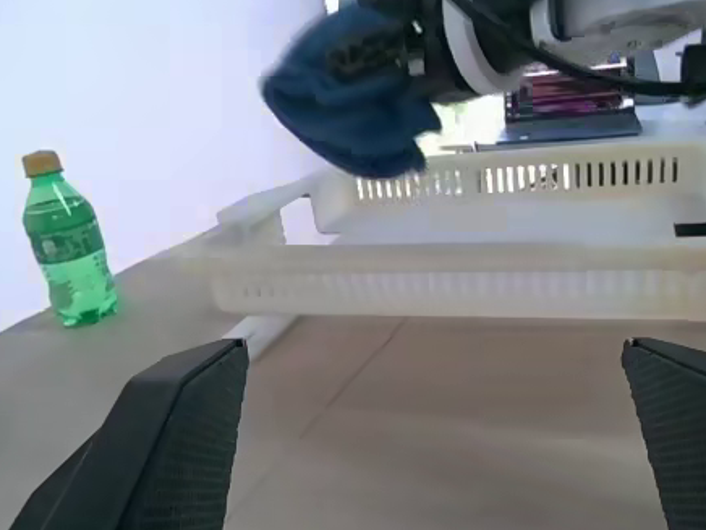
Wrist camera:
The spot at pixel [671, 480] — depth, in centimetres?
It's about 9cm away.
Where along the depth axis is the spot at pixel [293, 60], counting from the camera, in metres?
Estimated at 0.33m.
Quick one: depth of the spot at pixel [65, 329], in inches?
Roughly 24in.
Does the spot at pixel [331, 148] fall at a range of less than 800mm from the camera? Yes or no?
yes
